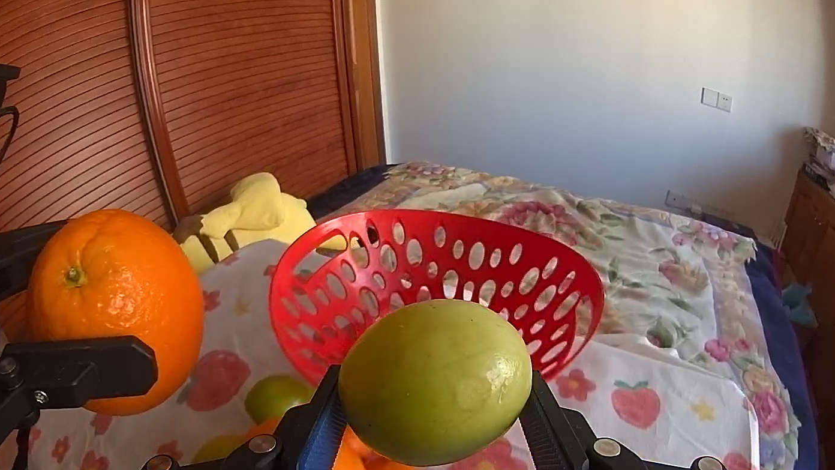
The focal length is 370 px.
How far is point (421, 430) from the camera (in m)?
0.085
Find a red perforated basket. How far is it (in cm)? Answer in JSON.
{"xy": [405, 257], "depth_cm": 36.9}
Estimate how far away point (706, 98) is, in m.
1.303
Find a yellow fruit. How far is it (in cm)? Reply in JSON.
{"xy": [435, 382], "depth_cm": 8.6}
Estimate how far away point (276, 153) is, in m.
0.997
